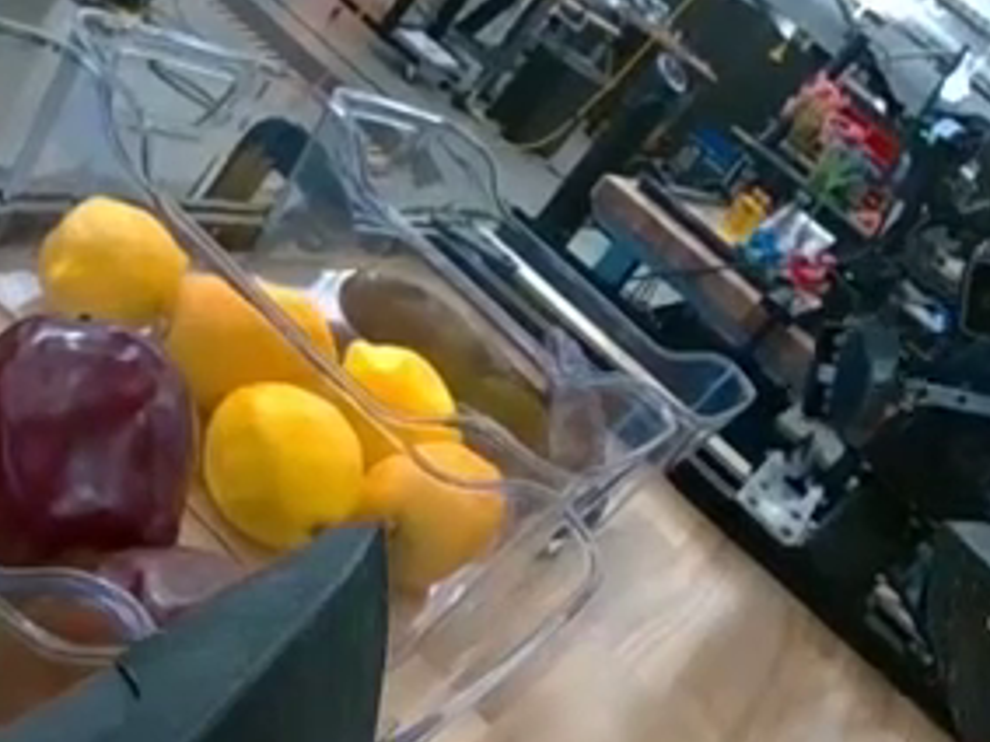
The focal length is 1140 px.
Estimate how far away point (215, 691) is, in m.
0.071
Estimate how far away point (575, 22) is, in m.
5.413
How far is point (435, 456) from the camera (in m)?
0.430
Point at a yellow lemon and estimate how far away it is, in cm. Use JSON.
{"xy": [110, 257], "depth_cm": 41.8}
